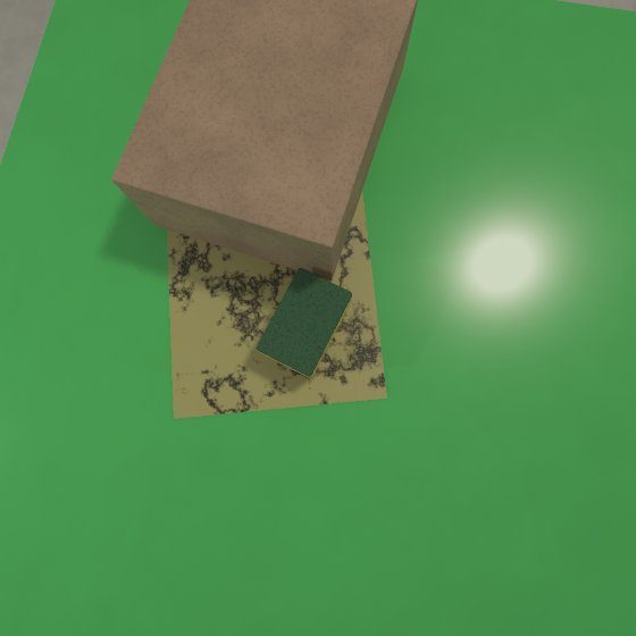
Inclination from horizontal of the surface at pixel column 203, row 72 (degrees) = 0
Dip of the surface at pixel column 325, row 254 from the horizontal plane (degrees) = 90
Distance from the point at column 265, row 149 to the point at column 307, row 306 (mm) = 138
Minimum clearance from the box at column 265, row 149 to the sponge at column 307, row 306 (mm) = 6
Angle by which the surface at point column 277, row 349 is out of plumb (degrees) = 90
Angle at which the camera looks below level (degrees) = 79
